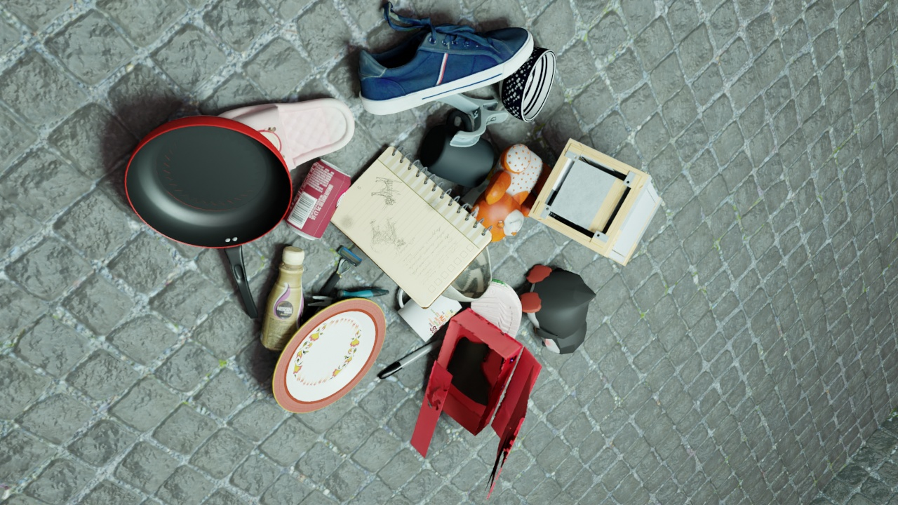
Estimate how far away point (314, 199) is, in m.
0.951
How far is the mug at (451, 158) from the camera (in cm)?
106.0
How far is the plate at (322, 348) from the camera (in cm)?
109.0
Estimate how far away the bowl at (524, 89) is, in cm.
106.9
